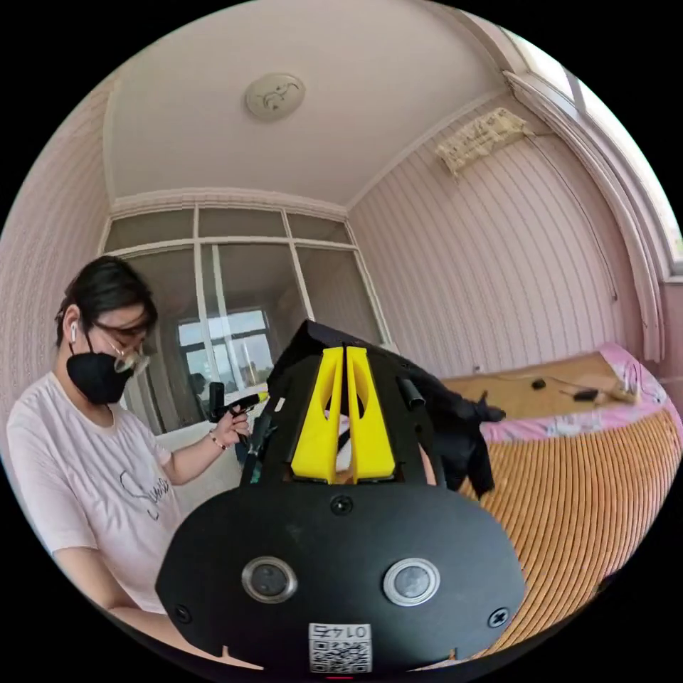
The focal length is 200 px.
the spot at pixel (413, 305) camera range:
214.2 cm
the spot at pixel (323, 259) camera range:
229.4 cm
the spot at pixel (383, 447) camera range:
6.3 cm
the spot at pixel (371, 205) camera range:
215.8 cm
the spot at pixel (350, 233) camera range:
252.2 cm
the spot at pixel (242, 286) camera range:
174.5 cm
